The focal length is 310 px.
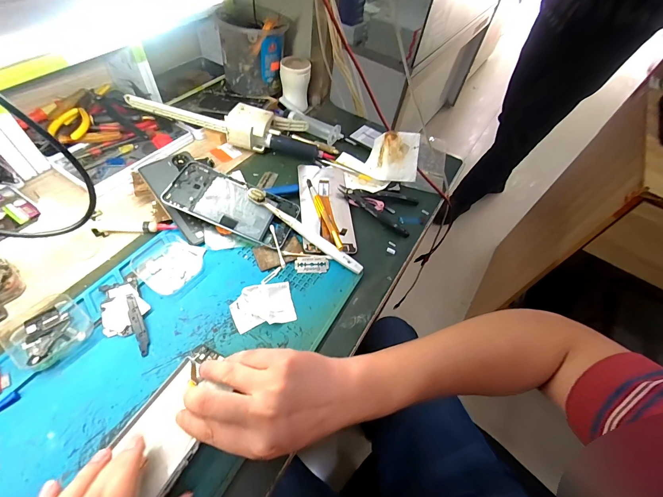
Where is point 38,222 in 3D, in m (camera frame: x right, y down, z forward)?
(-0.372, -0.034, 0.394)

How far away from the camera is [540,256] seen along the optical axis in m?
1.229

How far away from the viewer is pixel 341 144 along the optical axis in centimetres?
55.9

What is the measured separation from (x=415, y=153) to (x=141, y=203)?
0.403m

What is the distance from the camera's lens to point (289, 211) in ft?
1.426

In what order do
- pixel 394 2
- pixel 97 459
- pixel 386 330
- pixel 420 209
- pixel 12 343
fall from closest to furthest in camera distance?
1. pixel 97 459
2. pixel 12 343
3. pixel 420 209
4. pixel 386 330
5. pixel 394 2

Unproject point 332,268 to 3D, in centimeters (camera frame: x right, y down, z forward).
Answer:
(0.1, 2.6, 39.6)

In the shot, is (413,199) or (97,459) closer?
(97,459)

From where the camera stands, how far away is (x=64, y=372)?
0.972 ft

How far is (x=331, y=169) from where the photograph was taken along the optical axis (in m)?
0.497

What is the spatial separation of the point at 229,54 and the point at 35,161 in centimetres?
33.9

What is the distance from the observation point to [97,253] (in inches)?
14.98

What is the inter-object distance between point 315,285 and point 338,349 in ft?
0.270

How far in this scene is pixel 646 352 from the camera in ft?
3.735

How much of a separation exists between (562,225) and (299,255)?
1.076 m

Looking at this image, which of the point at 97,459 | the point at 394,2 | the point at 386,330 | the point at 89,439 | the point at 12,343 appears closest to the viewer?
the point at 97,459

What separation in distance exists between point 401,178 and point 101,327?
0.429 meters

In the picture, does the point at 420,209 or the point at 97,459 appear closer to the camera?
the point at 97,459

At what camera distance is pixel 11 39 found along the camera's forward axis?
1.150 ft

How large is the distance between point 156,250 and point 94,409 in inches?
6.85

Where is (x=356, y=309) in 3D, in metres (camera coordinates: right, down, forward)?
(0.030, 0.073, 0.368)

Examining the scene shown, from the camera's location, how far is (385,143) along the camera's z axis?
481 millimetres

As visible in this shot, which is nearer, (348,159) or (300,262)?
(300,262)
